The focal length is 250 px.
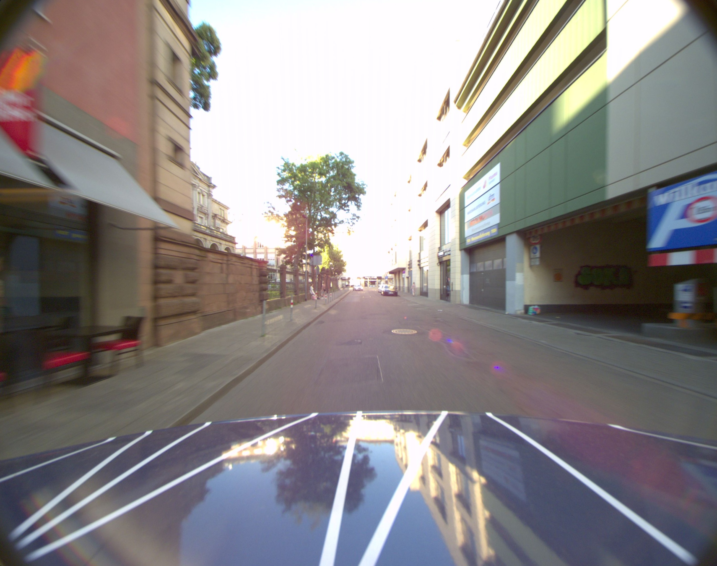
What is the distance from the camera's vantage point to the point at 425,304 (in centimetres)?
2066

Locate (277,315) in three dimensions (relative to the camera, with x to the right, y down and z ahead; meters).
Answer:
(-3.98, 1.44, 12.14)

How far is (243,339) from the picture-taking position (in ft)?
23.5

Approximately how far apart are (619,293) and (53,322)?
64.0ft

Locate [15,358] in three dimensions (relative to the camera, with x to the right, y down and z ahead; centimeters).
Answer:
(-398, 83, 290)

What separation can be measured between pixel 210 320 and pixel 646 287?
1889 cm

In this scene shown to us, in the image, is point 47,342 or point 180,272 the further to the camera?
point 180,272

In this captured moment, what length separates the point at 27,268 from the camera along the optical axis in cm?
453

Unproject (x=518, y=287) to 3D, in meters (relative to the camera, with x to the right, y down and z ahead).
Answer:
(7.50, 0.07, 11.91)

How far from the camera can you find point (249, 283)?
10508 mm

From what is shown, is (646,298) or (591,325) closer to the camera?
(591,325)

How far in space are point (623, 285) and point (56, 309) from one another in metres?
19.6

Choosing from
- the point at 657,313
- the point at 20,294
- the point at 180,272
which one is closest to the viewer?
the point at 20,294

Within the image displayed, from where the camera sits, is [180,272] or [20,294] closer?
[20,294]

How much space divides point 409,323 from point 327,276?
2671 centimetres

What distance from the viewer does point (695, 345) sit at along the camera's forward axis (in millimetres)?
6236

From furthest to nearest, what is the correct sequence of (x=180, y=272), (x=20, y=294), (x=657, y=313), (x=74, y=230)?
(x=657, y=313), (x=180, y=272), (x=20, y=294), (x=74, y=230)

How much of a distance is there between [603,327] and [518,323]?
255 centimetres

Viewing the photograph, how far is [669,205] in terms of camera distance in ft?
19.5

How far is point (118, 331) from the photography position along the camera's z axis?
429 centimetres

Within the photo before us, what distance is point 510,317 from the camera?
11.7 meters

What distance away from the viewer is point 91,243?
13.8 ft

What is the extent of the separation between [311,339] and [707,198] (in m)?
9.92
